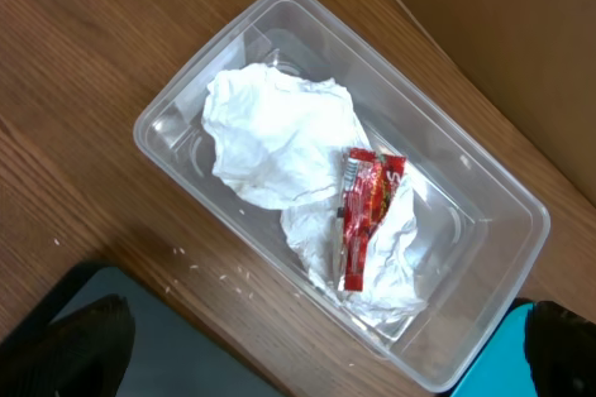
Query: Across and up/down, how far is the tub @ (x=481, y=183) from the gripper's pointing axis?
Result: Right: 0.142 meters, then down: 0.110 meters
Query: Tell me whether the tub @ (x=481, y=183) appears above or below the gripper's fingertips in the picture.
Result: Above
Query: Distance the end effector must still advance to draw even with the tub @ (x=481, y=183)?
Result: 0.276 meters
